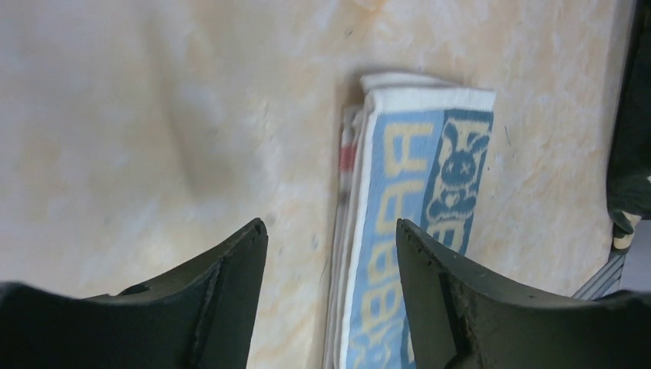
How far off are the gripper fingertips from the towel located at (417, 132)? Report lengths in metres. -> About 0.106 meters.
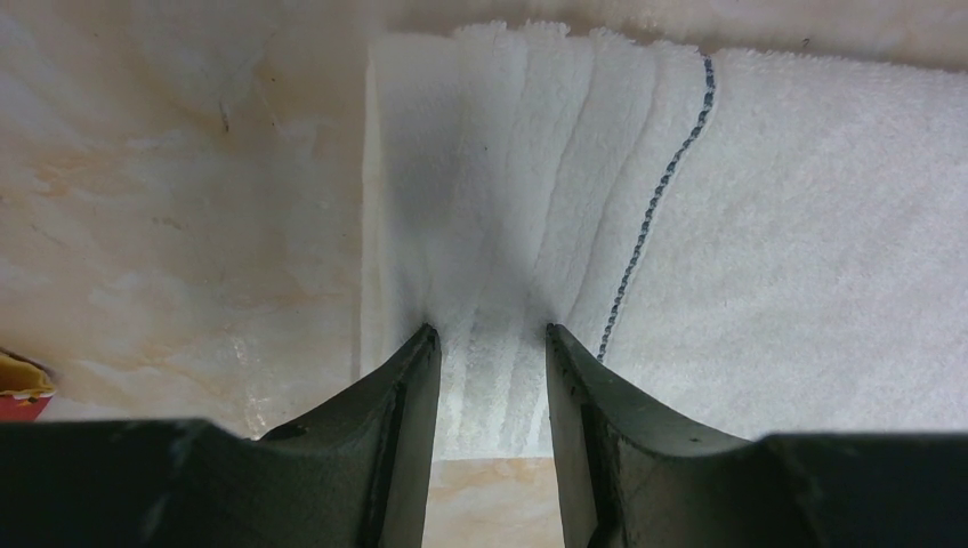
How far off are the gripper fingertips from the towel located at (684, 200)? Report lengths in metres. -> About 0.067 meters.
